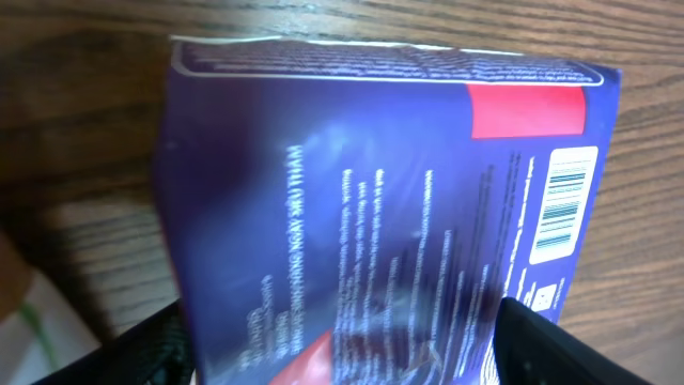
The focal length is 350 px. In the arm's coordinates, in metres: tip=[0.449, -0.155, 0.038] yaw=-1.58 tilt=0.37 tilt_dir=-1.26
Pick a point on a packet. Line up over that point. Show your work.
Packet: pixel (378, 169)
Spot straight below the gripper: (339, 316)
Offset right in the picture ~ 0.004 m
Offset up in the picture ~ 0.045 m
Picture right, in the arm's axes = (cos(yaw), sin(yaw)) = (cos(-1.58), sin(-1.58)) = (-0.009, -1.000)
Picture up, in the arm's axes = (-sin(yaw), cos(yaw)) = (1.000, -0.009)
Move = offset right * picture right + offset up * picture up = 0.004 * (-0.009, -1.000) + 0.045 * (1.000, -0.009) = (0.045, -0.004) m
New position = tip + move = (0.449, -0.155) + (0.045, -0.004) = (0.494, -0.159) m
Length of the move = sqrt(0.045**2 + (-0.004)**2) = 0.045 m
Lined up before the move (within 0.02 m)? 0.045 >= 0.02, so no
